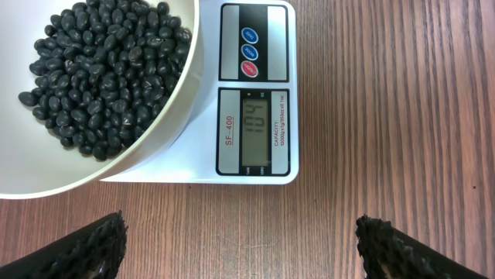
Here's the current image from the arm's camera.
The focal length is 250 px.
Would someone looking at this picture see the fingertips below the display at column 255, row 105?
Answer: yes
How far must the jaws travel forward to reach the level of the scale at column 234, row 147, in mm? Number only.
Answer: 99
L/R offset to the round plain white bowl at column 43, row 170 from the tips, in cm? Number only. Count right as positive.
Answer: -12.8
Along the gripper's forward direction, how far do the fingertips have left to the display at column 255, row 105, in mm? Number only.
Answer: 117
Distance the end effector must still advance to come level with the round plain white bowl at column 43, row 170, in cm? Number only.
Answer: 6.1
